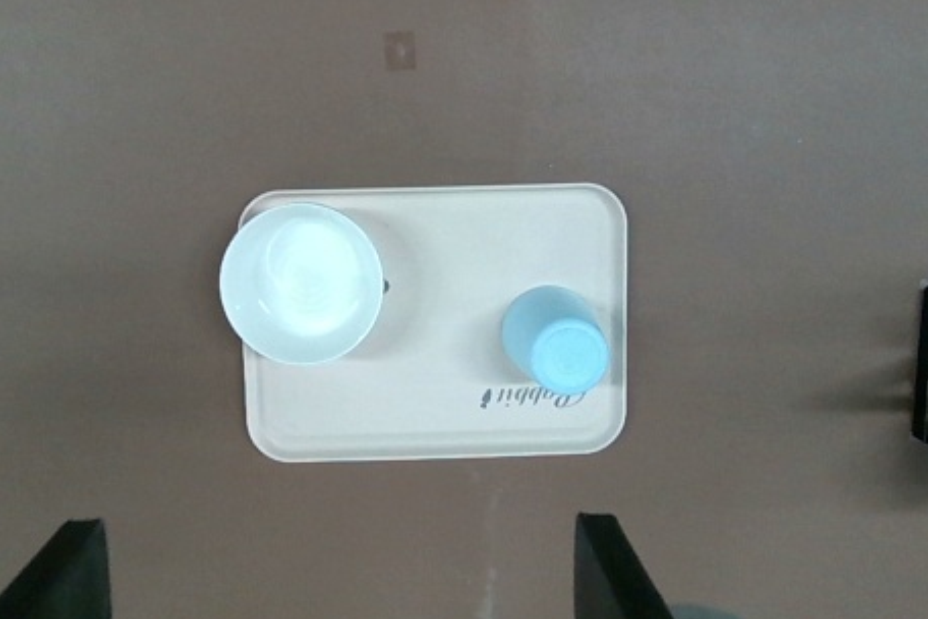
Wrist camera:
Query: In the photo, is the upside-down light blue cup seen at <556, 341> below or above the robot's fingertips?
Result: above
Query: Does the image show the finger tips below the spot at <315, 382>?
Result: yes
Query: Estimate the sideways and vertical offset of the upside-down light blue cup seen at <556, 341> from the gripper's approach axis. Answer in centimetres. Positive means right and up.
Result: 11.9, -4.3
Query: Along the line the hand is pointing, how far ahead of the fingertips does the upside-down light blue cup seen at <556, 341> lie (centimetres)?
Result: 36.6
